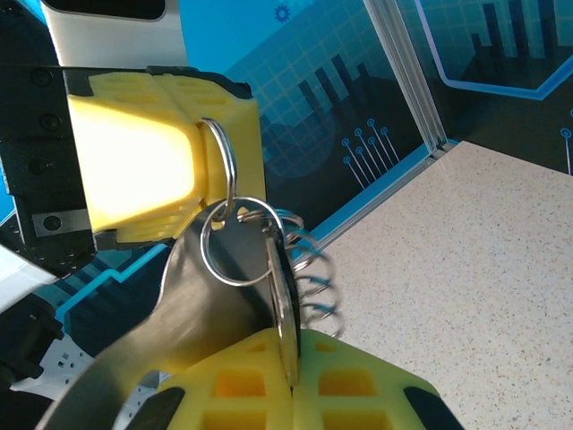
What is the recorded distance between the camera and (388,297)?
0.608 m

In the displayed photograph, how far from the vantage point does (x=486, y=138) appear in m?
0.706

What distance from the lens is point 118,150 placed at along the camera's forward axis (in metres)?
0.080

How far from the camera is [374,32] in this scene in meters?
0.714

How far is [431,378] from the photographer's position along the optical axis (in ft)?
1.573

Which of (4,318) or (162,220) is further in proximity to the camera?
(4,318)

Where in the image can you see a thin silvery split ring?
(221,170)

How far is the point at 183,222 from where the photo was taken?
0.309 ft

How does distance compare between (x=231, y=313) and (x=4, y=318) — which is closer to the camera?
(x=231, y=313)

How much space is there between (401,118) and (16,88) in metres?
0.812

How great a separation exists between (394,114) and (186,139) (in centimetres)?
81.6

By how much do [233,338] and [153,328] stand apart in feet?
0.064

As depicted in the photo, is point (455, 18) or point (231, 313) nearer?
point (231, 313)

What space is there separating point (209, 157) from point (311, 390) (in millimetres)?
51

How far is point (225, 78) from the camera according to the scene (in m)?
0.130

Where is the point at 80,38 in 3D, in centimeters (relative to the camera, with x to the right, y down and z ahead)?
(-7.5, -6.5, 12.6)

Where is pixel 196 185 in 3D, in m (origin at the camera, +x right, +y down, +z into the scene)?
(-0.020, -0.007, 0.077)

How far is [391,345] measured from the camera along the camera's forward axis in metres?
0.545
